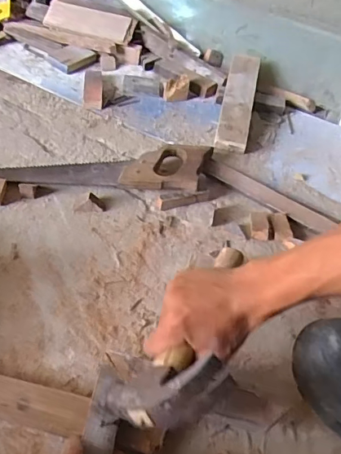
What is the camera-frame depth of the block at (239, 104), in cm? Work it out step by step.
Edge pixels: (246, 55), (228, 152)
Real size across the line of sight ≈ 17.1 cm
Size in the image = sqrt((246 - 228)^2 + (152 - 55)^2) = 99 px
Focal length ≈ 480 px
Distance from the camera = focal length * real size / size in the image = 480 * 17.1 / 99 = 82.9 cm
